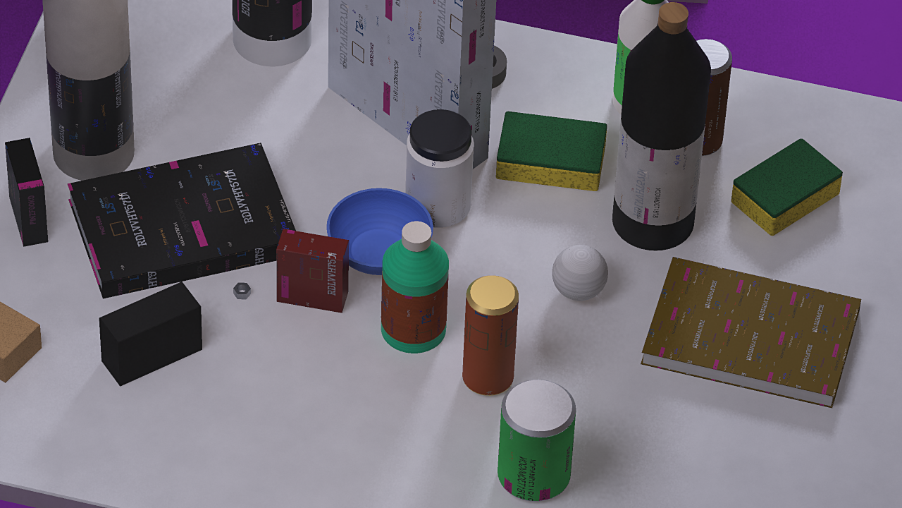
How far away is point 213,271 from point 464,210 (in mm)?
276

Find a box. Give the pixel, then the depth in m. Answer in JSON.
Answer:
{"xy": [26, 192], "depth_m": 4.110}

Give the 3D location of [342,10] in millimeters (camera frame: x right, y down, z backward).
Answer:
(-116, -261, -4230)

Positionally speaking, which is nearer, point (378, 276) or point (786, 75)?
point (378, 276)

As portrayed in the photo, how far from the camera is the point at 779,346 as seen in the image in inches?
160.76

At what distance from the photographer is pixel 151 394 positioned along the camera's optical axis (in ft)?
13.257

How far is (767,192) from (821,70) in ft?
5.012

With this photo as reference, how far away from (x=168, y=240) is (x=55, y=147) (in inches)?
7.17

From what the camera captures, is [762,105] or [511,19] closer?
[762,105]

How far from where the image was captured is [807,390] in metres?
4.045

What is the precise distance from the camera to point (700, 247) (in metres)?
4.198

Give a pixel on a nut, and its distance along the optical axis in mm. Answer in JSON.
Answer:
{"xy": [242, 287], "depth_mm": 4136}

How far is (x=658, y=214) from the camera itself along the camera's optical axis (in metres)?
4.150

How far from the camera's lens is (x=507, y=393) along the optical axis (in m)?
3.916

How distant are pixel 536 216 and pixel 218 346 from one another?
0.384 meters

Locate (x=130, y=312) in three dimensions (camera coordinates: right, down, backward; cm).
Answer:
(-32.6, 5.9, -402.2)

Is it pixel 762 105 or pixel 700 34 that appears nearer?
pixel 762 105

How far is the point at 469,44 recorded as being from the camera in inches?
161.70

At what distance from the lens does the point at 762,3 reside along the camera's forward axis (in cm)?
579.7
